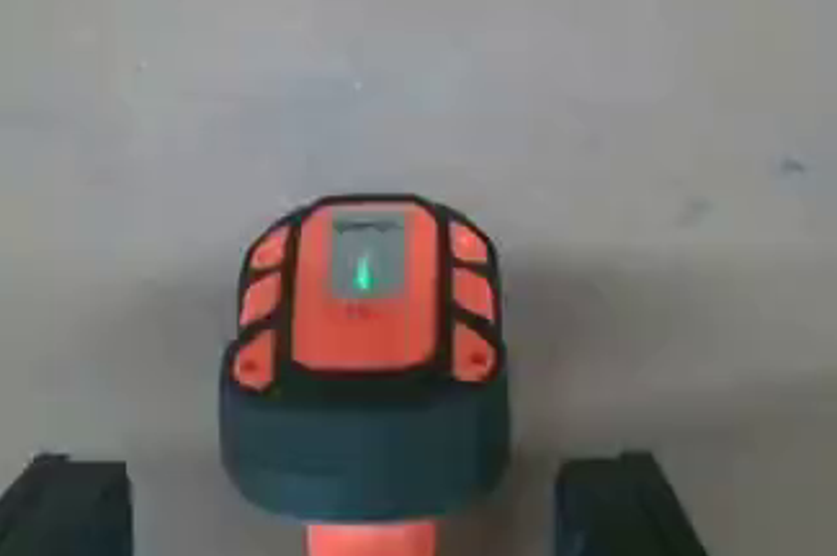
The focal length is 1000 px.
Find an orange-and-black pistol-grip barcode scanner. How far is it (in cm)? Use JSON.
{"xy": [366, 359], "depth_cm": 22.6}
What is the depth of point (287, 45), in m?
0.31
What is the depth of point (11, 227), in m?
0.31
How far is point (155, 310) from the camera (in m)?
0.31
